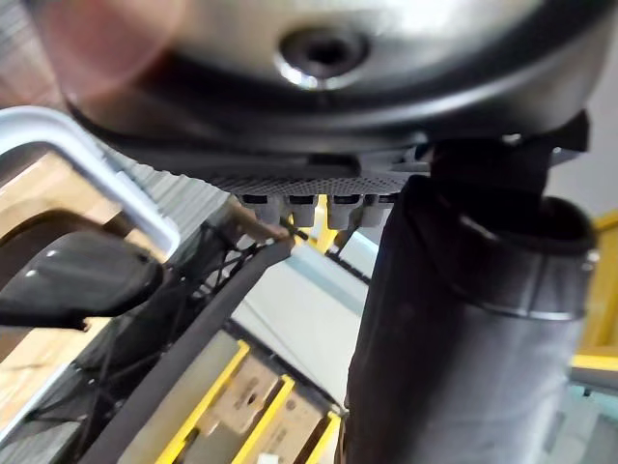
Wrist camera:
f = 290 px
The surface at x=106, y=59 lies at a distance from the housing at x=72, y=280 of about 44.2 centimeters.
The surface at x=3, y=285 lies at a distance from the surface at x=280, y=183 of about 39.0 centimeters.
The surface at x=367, y=362 lies at a distance from the surface at x=41, y=294 of about 44.4 centimeters.
The surface at x=48, y=246 lies at a distance from the surface at x=202, y=169 of about 36.7 centimeters.
From where the picture was taken, the surface at x=367, y=362 is about 6.7 centimeters away.
The surface at x=106, y=59 is at a depth of 4.4 centimeters.
